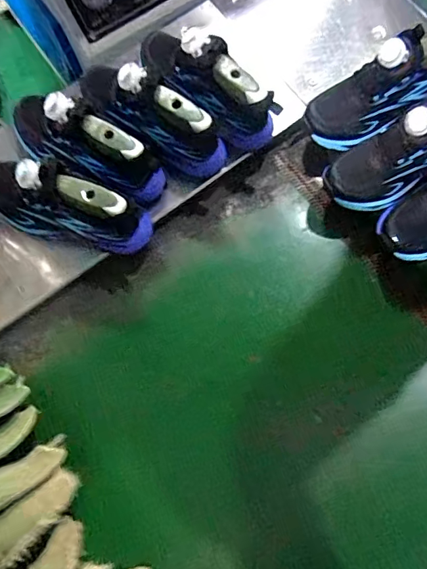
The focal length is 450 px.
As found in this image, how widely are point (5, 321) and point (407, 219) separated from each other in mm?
520

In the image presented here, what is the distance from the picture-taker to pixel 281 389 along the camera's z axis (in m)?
0.59

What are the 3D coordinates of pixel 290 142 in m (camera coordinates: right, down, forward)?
(0.112, -0.203, 0.648)

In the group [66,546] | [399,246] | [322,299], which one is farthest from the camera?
[322,299]

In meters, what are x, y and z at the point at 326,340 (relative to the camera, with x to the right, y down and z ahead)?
(0.153, 0.075, 0.597)

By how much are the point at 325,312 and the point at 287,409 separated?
0.461 ft

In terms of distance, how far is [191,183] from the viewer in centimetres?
61.2

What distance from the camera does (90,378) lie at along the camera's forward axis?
591mm

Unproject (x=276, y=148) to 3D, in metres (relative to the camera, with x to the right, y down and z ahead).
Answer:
(0.092, -0.194, 0.646)

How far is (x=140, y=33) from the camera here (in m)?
0.79

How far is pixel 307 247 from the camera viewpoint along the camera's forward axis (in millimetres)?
617

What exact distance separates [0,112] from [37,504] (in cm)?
138.1

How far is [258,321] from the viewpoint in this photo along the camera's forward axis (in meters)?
0.61

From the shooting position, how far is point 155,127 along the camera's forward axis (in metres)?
0.58

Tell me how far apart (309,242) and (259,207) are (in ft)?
0.28

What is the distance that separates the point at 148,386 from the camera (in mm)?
592

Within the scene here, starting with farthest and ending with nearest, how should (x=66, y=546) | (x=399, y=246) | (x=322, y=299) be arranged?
(x=322, y=299) → (x=399, y=246) → (x=66, y=546)

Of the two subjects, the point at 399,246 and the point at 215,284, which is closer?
the point at 399,246

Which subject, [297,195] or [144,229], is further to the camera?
[297,195]

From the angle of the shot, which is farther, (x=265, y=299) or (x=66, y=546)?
(x=265, y=299)

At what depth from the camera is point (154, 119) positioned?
57.1cm

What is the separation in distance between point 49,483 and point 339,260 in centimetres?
44.2

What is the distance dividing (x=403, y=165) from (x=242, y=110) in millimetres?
210
